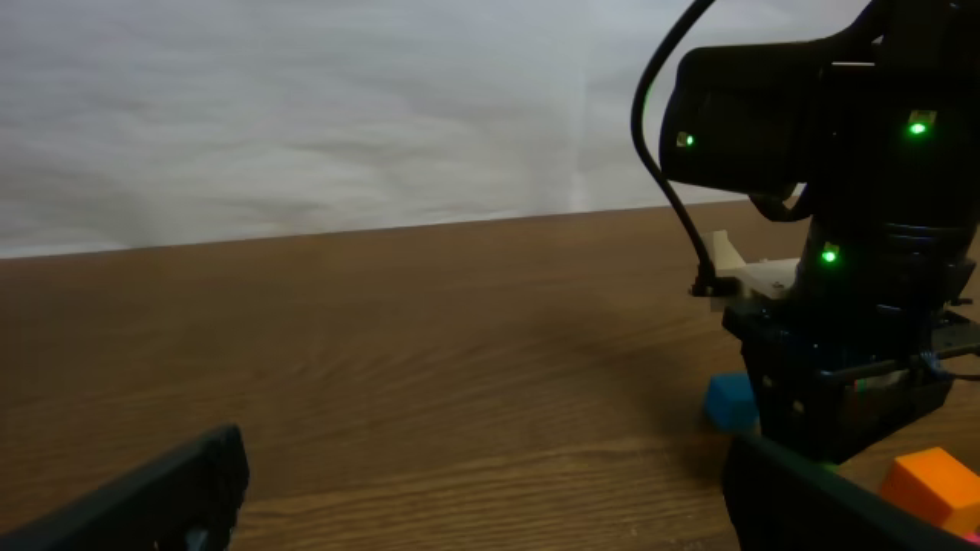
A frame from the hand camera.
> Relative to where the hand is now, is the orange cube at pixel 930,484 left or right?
right
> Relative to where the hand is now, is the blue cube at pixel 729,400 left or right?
right
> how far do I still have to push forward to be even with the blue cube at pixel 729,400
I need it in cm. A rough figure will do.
roughly 20 centimeters
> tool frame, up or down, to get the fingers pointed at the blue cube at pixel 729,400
down
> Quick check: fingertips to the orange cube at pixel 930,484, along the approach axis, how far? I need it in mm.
roughly 108 millimeters
